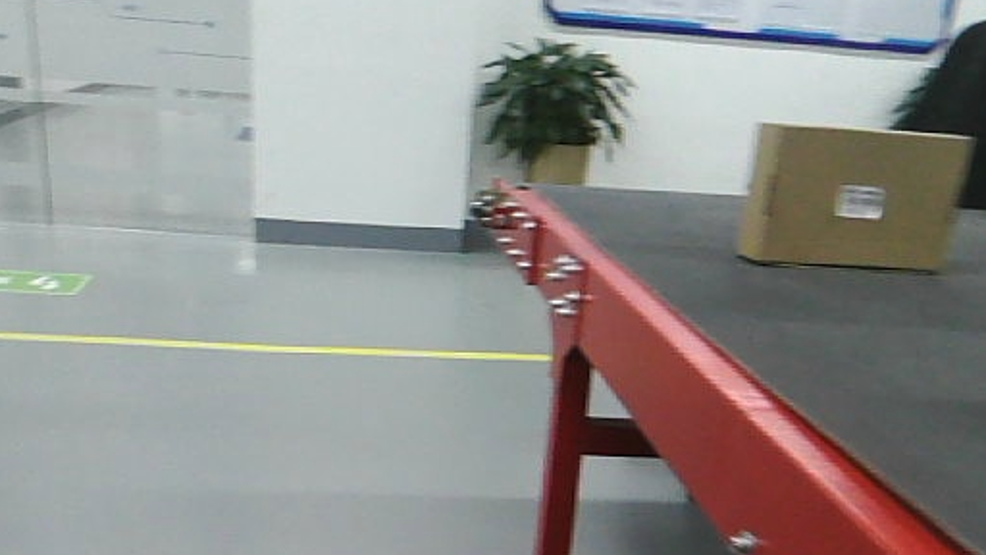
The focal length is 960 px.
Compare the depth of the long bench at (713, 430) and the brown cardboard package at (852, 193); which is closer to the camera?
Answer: It looks like the long bench is nearer.
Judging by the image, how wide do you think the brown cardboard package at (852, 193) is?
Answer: 13.4 centimetres, roughly.
